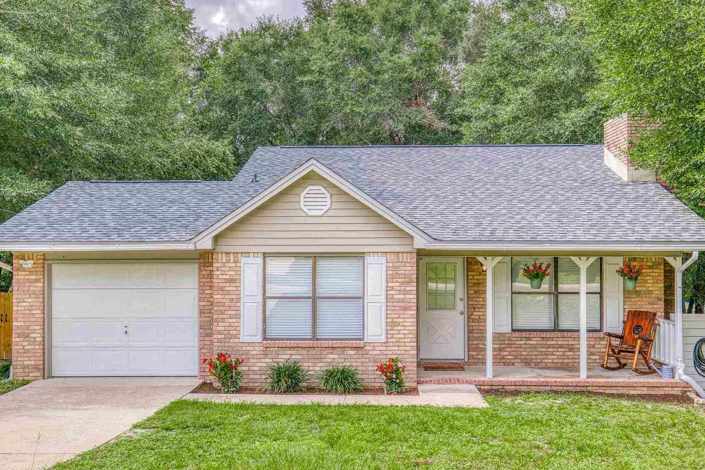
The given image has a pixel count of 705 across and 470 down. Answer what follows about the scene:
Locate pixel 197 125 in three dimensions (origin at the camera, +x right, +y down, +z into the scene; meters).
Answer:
(-6.81, -4.79, 23.87)

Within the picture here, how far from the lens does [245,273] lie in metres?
8.80

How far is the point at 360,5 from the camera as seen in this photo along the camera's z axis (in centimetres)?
2674

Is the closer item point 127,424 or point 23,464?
point 23,464

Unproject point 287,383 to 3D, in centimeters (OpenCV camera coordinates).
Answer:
(-102, 231, 848)

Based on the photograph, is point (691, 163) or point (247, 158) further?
point (247, 158)

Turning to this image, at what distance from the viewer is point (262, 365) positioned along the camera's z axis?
8.74 meters

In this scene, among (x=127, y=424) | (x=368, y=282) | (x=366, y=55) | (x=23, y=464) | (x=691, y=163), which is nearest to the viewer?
(x=23, y=464)

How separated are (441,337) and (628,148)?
18.0 feet

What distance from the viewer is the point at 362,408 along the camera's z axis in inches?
294

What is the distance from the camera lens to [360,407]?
7515mm

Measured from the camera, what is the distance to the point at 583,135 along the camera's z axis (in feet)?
56.8

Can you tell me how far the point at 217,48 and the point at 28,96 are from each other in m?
18.0

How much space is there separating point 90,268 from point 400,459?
6.89 m

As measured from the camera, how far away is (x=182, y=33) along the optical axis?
82.9ft

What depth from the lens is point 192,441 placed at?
19.7 ft

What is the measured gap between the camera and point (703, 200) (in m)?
10.6

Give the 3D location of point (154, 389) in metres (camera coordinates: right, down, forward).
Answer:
(-3.21, 2.50, 8.84)

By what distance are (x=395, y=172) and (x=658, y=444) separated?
7405mm

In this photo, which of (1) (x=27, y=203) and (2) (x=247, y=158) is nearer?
(1) (x=27, y=203)

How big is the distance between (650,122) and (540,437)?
7826 millimetres

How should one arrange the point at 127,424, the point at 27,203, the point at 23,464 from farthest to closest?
the point at 27,203, the point at 127,424, the point at 23,464

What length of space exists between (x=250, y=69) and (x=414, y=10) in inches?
319
